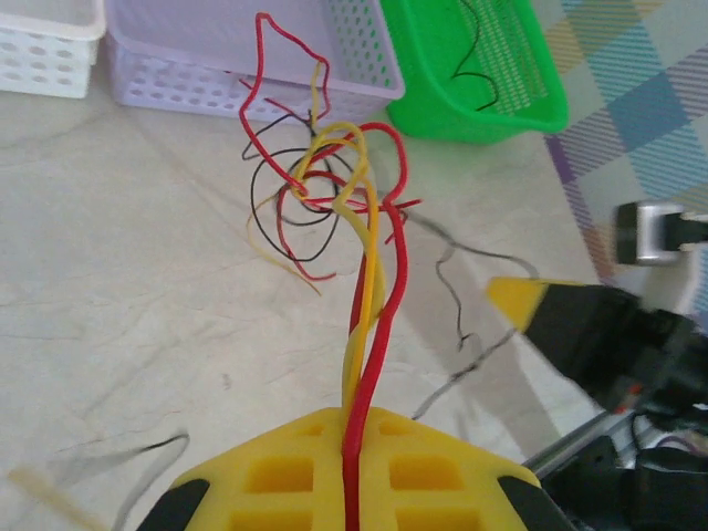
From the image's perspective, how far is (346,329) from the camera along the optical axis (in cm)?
39.8

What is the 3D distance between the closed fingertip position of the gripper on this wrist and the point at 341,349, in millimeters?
299

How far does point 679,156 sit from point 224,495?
0.783 m

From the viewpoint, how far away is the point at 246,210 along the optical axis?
0.381m

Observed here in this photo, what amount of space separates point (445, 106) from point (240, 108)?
7.85 inches

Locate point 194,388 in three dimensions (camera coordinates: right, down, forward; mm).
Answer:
(-112, 89, 315)

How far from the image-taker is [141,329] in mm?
308

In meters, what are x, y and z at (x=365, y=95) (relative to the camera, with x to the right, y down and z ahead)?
(0.016, -0.154, 0.391)

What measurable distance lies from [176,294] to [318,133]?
0.221m

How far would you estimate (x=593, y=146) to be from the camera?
722mm

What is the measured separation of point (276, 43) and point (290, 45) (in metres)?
0.017

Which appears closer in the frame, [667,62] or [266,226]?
[266,226]

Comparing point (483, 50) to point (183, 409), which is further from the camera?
point (483, 50)

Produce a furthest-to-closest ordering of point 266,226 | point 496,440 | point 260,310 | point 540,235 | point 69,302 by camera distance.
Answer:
point 540,235
point 496,440
point 266,226
point 260,310
point 69,302

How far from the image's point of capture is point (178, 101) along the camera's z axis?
1.168ft

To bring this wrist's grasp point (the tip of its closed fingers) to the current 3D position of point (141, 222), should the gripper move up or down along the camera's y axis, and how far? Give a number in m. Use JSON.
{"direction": "up", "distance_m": 0.069}

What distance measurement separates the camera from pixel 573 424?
0.526 metres

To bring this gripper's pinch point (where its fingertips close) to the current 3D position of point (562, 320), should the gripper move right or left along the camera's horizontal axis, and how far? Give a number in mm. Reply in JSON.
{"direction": "right", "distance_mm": 130}

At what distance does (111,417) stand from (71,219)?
14.1cm

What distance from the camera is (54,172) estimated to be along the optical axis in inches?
12.18

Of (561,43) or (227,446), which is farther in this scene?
(561,43)

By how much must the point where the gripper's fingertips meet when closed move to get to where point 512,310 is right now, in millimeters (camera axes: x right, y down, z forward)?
(104, -8, 183)

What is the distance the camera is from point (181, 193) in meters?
0.355

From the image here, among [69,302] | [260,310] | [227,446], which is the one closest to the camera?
[69,302]

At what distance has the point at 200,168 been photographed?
1.214 ft

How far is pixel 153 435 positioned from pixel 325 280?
187 millimetres

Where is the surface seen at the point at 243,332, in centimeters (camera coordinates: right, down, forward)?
(-8.3, 5.2, 34.7)
